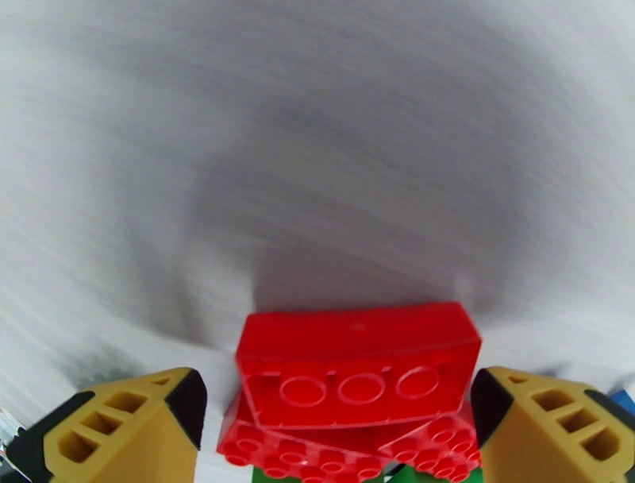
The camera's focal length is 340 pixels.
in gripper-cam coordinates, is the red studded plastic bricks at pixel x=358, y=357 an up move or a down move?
up
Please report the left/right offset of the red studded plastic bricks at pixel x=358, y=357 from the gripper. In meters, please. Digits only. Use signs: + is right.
+0.005
